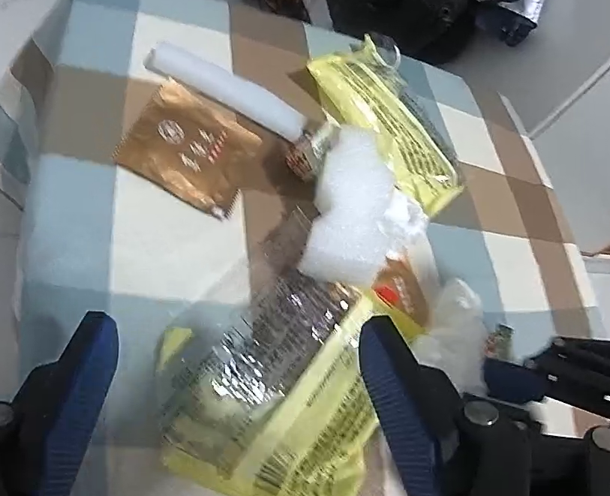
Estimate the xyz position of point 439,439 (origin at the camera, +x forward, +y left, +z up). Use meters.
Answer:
(0.075, -0.025, -0.034)

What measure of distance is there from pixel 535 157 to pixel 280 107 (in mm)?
300

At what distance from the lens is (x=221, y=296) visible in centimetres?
19.5

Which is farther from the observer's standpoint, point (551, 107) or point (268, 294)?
point (551, 107)

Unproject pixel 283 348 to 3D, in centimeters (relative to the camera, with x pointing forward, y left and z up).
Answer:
(19.9, 0.8, -4.4)

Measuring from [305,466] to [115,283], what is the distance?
3.99 inches

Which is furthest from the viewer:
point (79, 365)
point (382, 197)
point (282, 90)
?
point (282, 90)

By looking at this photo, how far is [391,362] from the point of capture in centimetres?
9.8

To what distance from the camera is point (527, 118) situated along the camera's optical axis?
1.700ft

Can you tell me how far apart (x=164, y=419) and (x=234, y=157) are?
0.132 meters

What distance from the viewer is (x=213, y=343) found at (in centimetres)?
18.3

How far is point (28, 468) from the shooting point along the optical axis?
2.40 inches

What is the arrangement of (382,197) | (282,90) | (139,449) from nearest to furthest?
1. (139,449)
2. (382,197)
3. (282,90)

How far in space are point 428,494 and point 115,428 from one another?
11.9cm

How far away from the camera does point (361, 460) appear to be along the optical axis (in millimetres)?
164

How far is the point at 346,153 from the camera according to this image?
22.3cm

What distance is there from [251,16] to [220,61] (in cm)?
6.5

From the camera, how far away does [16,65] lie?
1.057ft

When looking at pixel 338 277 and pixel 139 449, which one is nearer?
pixel 139 449

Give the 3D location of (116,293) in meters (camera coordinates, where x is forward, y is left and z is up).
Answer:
(0.170, 0.073, -0.019)

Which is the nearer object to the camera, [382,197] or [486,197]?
[382,197]

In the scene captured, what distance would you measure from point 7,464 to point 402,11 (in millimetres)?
598

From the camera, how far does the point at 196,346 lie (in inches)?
7.06
